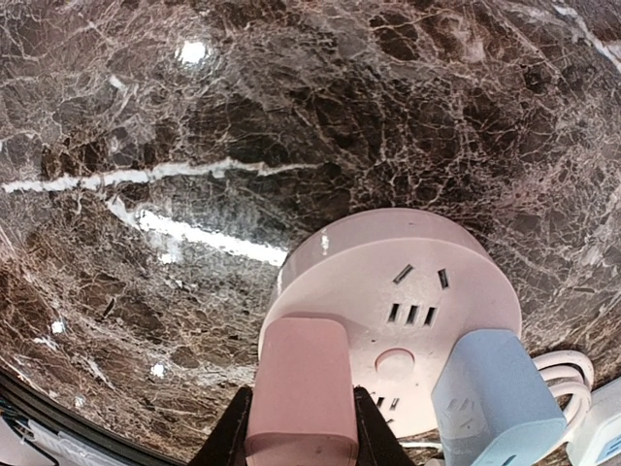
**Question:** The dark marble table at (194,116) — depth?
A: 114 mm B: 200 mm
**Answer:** A: 114 mm

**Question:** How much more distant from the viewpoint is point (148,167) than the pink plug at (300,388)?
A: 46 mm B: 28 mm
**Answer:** A: 46 mm

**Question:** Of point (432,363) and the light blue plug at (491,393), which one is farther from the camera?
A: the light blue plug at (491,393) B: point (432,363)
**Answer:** B: point (432,363)

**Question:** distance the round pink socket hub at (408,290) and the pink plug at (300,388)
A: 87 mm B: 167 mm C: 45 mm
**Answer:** C: 45 mm

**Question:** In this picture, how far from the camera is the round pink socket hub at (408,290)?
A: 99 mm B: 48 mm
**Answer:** A: 99 mm

